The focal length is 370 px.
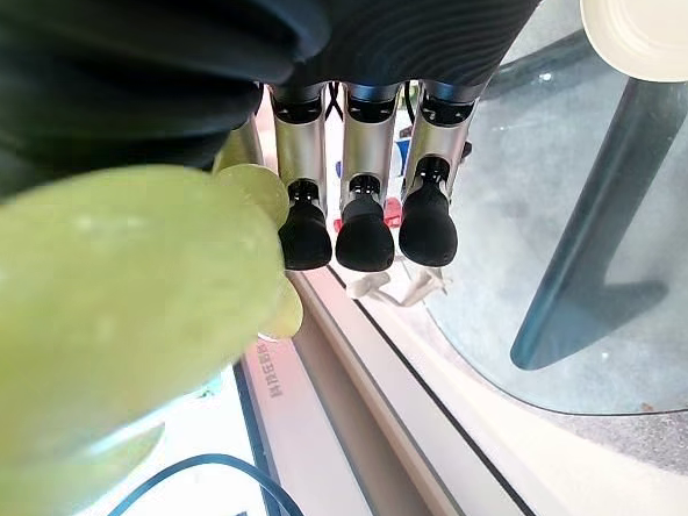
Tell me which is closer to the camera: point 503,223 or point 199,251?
point 199,251

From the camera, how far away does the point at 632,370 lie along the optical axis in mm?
472

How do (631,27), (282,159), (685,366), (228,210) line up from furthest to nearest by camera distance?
(685,366) → (631,27) → (282,159) → (228,210)

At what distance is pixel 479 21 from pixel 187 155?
5.9 centimetres

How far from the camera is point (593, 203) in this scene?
471 millimetres

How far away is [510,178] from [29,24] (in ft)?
2.035

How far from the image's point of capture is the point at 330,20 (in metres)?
0.068

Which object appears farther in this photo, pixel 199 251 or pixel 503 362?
pixel 503 362

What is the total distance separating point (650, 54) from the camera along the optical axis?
0.352 metres

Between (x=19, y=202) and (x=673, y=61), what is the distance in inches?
18.70

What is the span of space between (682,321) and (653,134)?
8.03 inches

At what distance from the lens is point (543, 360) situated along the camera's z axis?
614 millimetres

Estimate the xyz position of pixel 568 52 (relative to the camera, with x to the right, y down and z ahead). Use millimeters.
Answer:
(266, -242, 458)

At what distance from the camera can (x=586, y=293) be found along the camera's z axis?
51.0 centimetres

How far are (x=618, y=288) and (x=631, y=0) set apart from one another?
308mm

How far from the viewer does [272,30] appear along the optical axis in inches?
2.15

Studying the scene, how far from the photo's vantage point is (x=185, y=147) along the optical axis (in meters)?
0.060

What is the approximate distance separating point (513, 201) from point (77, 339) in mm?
624

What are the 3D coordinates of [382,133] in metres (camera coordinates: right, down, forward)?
(0.013, -0.043, 0.129)

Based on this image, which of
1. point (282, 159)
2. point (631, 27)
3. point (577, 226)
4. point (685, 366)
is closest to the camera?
point (282, 159)

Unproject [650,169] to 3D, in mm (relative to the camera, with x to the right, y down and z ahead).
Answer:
(325, -94, 405)

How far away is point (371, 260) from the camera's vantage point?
0.466 feet

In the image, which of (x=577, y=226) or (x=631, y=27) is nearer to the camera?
(x=631, y=27)
